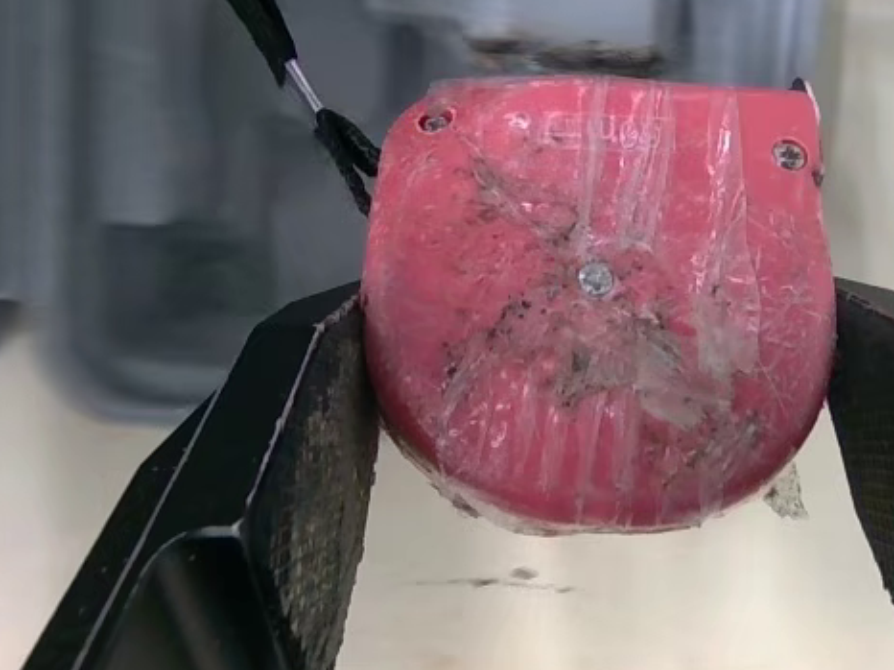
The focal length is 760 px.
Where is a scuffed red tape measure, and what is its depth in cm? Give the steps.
Pixel: (597, 285)
Edges: (365, 304), (833, 304)
Size in pixels = 833 - 365 = 468 px
True size ≈ 5.4 cm
Distance from the camera = focal length × true size / size in pixels = 760 × 5.4 / 468 = 8.8 cm
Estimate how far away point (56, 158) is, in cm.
11.7
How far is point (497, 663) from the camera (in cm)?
15.1
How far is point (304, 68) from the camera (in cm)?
12.3
